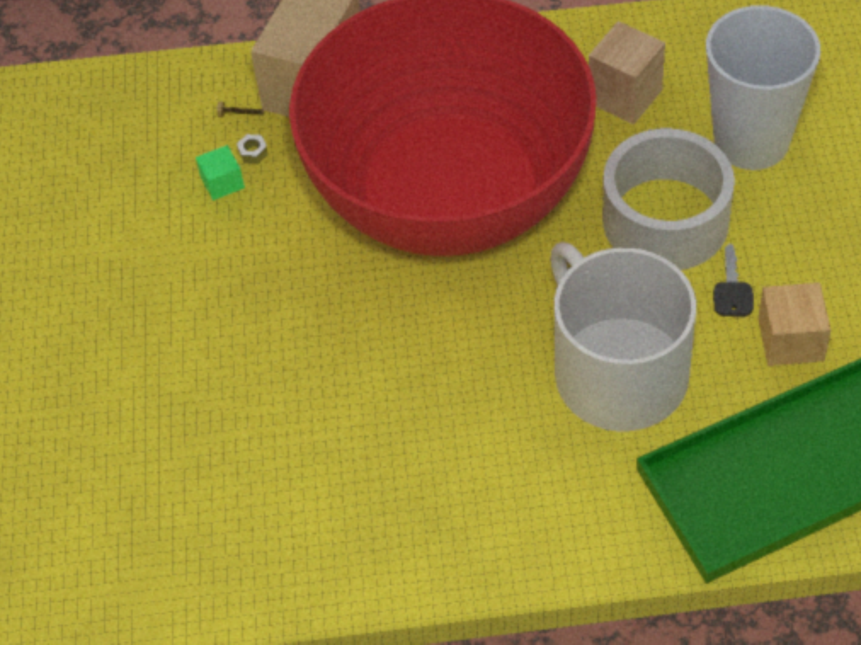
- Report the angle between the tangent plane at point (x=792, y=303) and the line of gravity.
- 90°
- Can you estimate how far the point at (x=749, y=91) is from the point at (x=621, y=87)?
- 121 mm
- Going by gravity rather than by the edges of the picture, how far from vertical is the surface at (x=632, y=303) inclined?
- 0°
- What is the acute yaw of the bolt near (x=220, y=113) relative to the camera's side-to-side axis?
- 7°
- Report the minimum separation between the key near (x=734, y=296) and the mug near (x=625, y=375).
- 37 mm
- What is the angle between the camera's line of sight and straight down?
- 35°
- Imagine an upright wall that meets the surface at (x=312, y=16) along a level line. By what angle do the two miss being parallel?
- 90°
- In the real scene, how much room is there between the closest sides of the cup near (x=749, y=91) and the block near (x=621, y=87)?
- 47 mm
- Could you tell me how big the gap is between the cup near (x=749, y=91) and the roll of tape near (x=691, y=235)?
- 20 mm
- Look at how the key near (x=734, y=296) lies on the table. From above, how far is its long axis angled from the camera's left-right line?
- 87°
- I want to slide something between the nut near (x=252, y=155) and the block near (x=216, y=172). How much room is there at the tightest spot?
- 8 mm
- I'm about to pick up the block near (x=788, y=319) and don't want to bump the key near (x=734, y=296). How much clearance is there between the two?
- 6 mm
